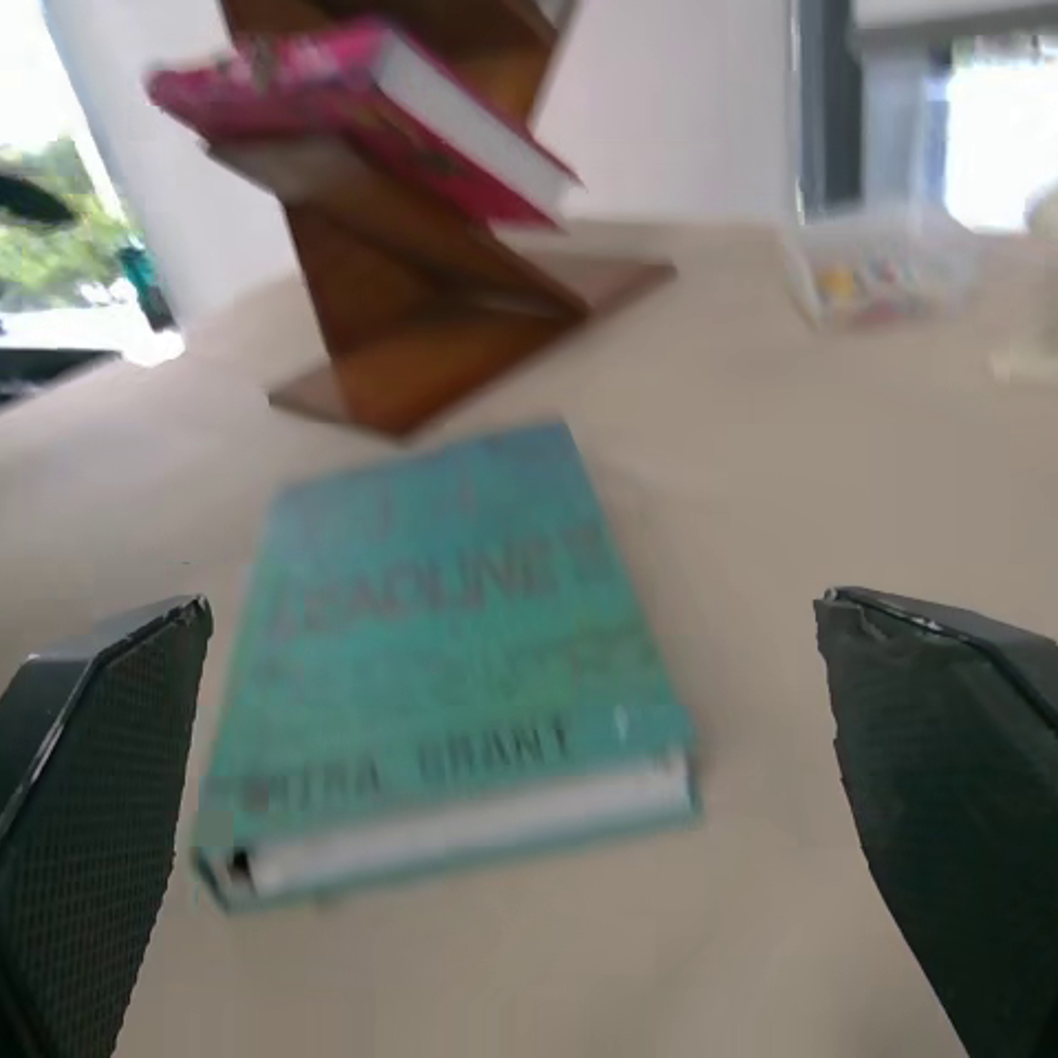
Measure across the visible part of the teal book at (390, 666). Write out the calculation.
Physical size: about 15.6 cm
Edges: (226, 700), (645, 615)
Apparent size = sqrt((645 - 226)^2 + (700 - 615)^2) = 428 px
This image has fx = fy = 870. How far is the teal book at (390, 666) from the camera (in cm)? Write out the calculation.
Depth = focal length * physical size / apparent size = 870 * 15.6 / 428 = 31.7 cm
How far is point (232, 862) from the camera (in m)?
0.270
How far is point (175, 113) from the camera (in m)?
0.497
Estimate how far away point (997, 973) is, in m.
0.068
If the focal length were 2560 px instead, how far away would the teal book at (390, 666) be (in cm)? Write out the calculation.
Depth = focal length * physical size / apparent size = 2560 * 15.6 / 428 = 93.3 cm
